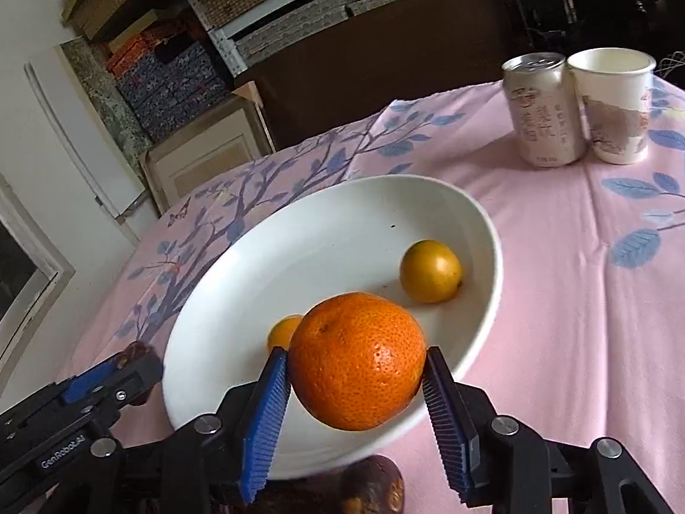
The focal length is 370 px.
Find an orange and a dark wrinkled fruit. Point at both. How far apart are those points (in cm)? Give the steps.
Orange: pixel (359, 348), depth ≈ 10.2 cm
Dark wrinkled fruit: pixel (369, 511), depth ≈ 12.4 cm
Difference across the image ≈ 7.7 cm
Depth difference = 12.4 - 10.2 = 2.2 cm
Straight-line distance = √(difference across the image² + depth difference²) = √(7.7² + 2.2²) = 8.0 cm
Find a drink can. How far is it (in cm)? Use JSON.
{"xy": [543, 105], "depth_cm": 23.6}
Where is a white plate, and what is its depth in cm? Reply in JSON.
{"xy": [343, 238], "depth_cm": 31.4}
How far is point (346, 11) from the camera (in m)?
0.926
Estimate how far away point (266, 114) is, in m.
1.134
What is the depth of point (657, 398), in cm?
11.8
